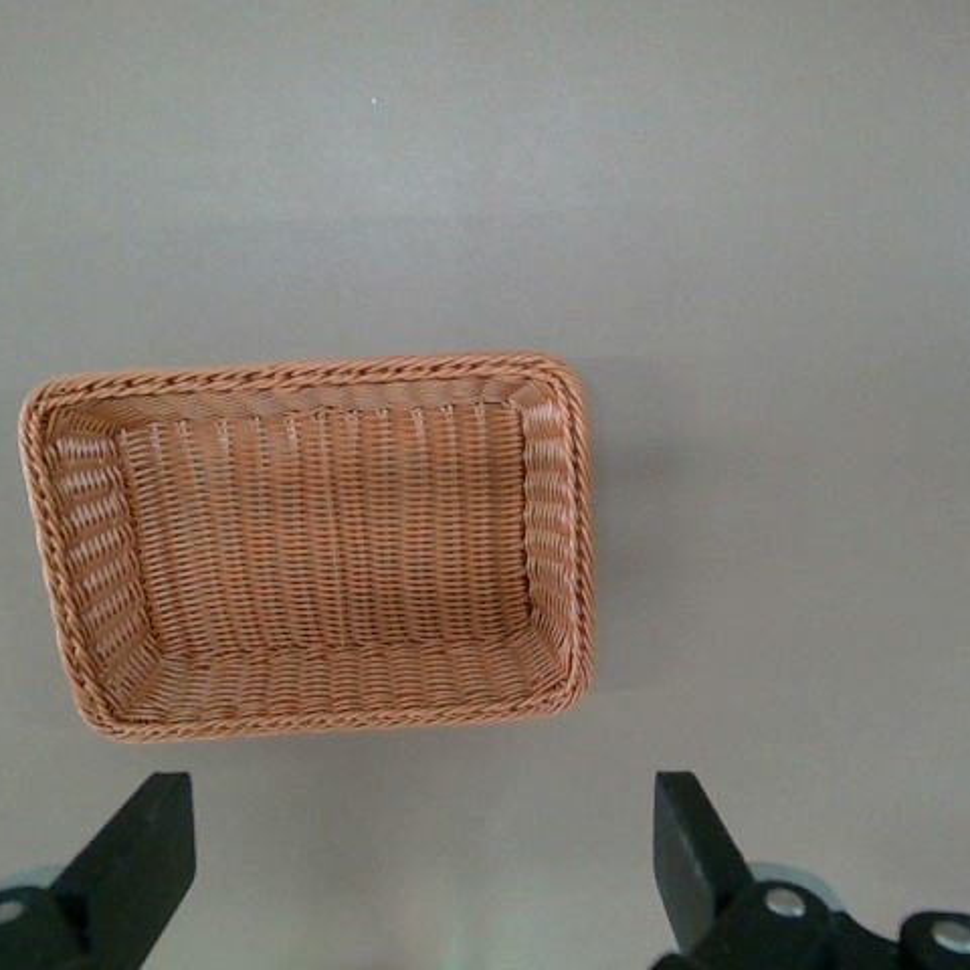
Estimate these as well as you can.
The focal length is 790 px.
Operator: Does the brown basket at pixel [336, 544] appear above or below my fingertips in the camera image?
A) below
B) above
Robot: B
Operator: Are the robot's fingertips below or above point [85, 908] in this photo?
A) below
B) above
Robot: B
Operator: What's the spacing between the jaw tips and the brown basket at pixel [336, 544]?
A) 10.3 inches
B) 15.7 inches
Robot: B
